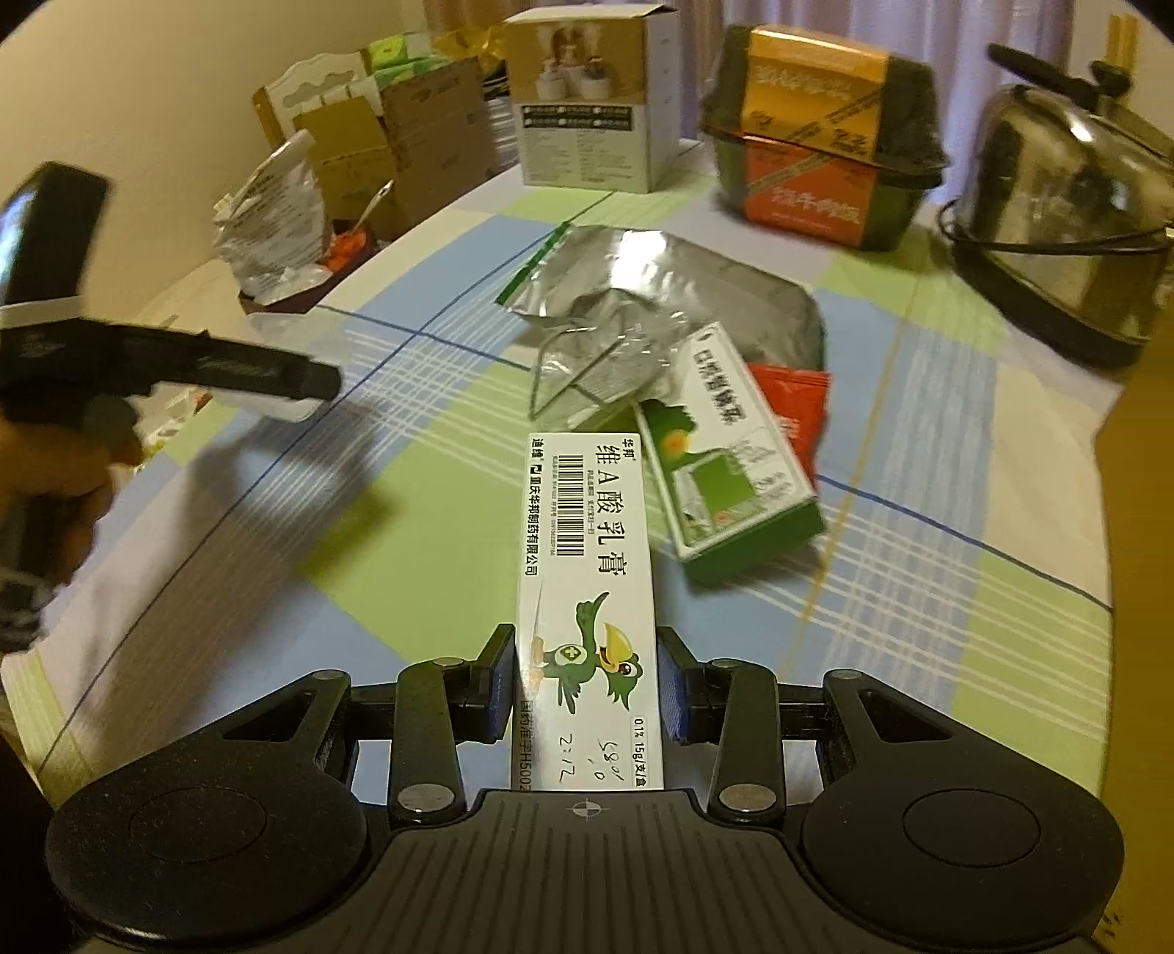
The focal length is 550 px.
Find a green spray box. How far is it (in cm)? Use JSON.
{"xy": [735, 488], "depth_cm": 20.2}
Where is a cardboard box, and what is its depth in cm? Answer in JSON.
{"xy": [430, 140], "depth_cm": 95.2}
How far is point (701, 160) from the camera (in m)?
0.50
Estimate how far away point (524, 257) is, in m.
0.39
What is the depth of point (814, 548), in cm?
22.7
